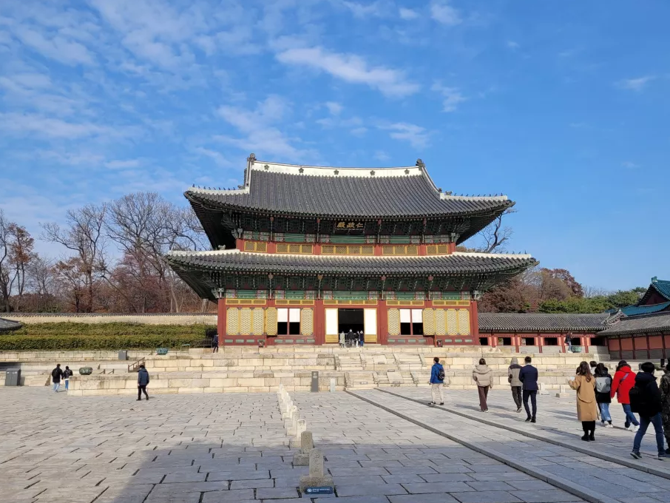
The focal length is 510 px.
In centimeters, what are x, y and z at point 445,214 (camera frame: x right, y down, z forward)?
(755, -250, 3453)

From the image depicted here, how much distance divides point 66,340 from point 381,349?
23.1 meters

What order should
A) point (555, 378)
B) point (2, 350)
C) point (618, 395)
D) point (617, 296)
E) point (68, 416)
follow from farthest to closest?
point (617, 296) → point (2, 350) → point (555, 378) → point (68, 416) → point (618, 395)

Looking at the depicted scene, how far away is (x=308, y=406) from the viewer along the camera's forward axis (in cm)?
1700

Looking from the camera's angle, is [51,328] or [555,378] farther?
[51,328]

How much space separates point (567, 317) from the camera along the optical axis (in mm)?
43488

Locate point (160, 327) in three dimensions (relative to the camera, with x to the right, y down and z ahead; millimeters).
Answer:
(-15075, 6530, 43564)

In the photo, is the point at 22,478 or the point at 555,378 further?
the point at 555,378

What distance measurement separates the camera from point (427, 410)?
1531cm

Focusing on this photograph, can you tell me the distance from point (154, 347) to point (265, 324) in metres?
11.1

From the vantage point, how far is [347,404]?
1747cm

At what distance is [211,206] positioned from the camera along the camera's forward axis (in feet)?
106

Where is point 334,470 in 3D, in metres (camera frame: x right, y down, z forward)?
(-0.01, 3.51, 8.09)

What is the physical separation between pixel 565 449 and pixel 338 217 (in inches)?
1019

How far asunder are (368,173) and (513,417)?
1239 inches

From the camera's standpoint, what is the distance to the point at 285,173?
41.8m

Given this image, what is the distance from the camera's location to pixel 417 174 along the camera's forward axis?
141 feet

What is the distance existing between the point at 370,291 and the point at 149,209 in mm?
44335

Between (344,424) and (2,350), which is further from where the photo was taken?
(2,350)

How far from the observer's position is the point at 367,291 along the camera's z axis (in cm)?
3399

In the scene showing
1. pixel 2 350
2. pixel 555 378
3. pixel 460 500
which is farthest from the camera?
pixel 2 350

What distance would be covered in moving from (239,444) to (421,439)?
153 inches

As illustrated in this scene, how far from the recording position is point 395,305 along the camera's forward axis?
33953 mm
